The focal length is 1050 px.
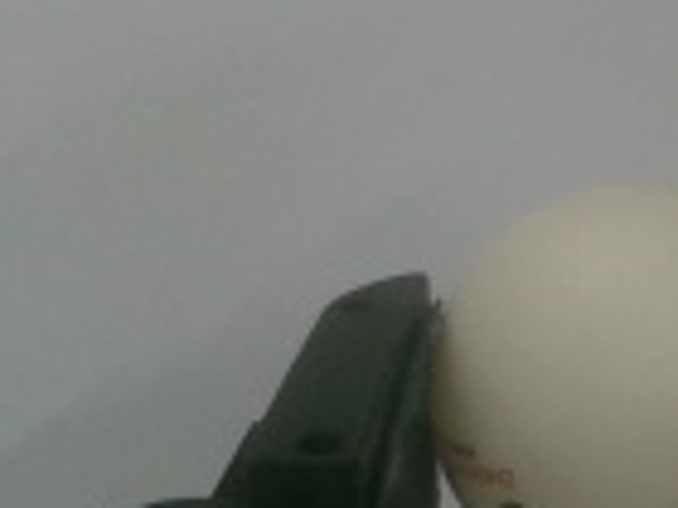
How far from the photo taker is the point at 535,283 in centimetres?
7.5

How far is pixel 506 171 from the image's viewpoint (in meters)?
0.185

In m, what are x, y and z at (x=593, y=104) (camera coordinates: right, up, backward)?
(0.049, 0.029, -0.196)

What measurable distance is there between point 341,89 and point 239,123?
2.0 centimetres

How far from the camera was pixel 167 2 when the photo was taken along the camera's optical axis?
20.6 cm

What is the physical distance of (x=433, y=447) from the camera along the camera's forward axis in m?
0.091

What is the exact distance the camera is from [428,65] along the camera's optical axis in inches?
7.87

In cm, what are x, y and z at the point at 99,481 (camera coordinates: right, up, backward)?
(-3.2, -3.1, -15.0)

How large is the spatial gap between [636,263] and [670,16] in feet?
0.511

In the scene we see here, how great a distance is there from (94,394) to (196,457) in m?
0.018

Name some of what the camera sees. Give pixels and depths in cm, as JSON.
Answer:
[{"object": "cream-white ping-pong ball", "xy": [636, 384], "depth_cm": 6.9}]

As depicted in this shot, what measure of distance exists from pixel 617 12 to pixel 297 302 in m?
0.096

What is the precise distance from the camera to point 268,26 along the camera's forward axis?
0.670ft

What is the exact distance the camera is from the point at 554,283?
0.074 meters

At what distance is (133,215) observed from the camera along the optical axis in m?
0.177
